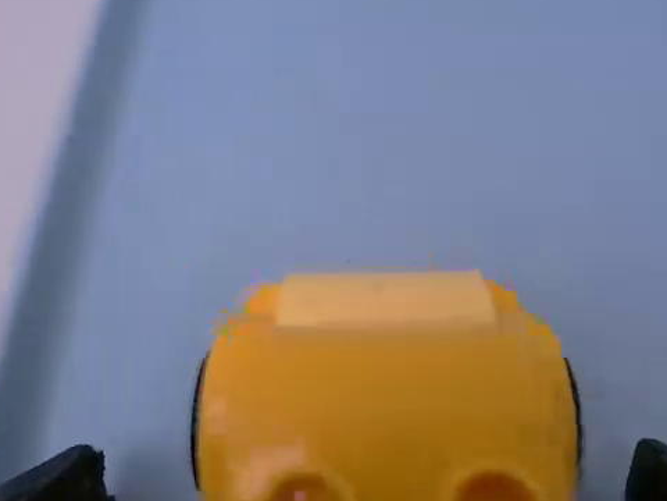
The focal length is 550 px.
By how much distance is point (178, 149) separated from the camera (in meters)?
0.146

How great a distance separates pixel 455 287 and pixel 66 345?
0.293 feet

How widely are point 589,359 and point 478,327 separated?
0.059 metres

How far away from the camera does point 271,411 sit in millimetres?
61

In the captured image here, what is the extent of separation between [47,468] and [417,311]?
60 millimetres

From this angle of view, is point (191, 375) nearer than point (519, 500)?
No

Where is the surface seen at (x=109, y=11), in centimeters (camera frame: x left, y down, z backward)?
(6.8, -7.2, -17.1)

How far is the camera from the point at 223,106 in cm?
15.2

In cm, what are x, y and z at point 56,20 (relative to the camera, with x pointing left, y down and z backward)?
(8.4, -7.0, -17.2)

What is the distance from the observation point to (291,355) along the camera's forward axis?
2.59 inches

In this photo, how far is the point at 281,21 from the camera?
6.52 inches

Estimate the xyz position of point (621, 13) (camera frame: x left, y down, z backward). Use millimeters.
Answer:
(-86, -71, -160)

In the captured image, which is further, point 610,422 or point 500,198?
point 500,198

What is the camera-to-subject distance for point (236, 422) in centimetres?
6.2

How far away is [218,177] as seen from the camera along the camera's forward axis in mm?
141

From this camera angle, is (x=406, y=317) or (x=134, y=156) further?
(x=134, y=156)

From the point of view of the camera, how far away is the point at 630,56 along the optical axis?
0.152m

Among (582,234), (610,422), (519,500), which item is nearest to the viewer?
(519,500)

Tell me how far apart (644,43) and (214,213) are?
130 millimetres

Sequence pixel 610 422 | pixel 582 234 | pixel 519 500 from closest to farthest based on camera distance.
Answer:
pixel 519 500 < pixel 610 422 < pixel 582 234

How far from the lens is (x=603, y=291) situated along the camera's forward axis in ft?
0.394

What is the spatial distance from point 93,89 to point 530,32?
12.5cm
